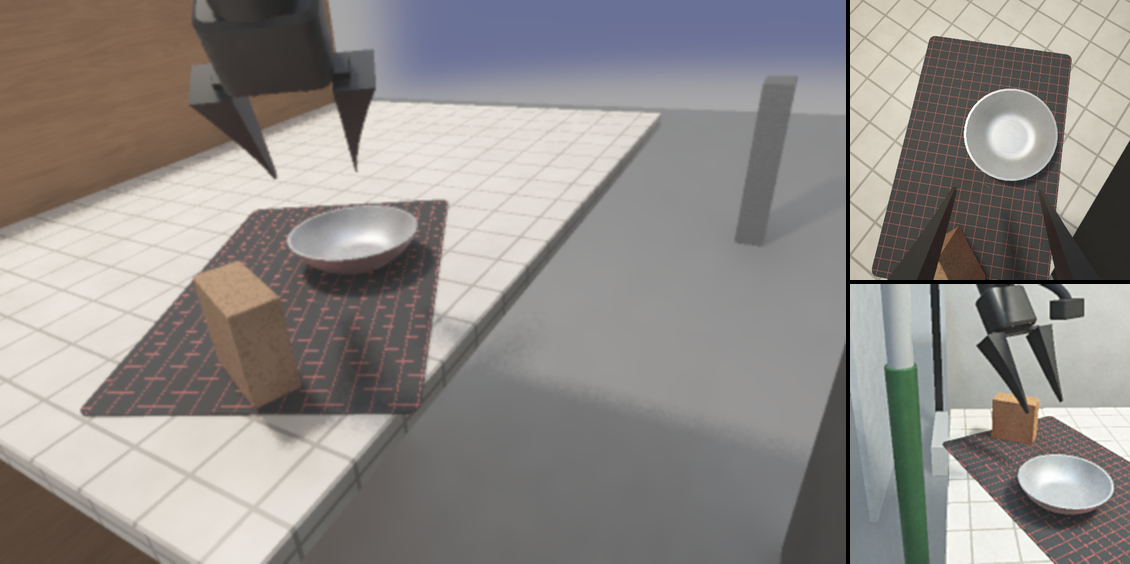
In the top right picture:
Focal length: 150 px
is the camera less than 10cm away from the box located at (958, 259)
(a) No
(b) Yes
(a)
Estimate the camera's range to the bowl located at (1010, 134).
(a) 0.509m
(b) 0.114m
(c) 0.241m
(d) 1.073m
(c)
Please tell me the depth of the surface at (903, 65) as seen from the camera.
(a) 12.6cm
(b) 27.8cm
(b)
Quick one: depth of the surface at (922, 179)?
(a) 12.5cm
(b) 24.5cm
(b)
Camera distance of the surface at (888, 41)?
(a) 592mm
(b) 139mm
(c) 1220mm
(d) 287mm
(d)
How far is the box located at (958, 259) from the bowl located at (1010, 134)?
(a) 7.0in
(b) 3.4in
(a)
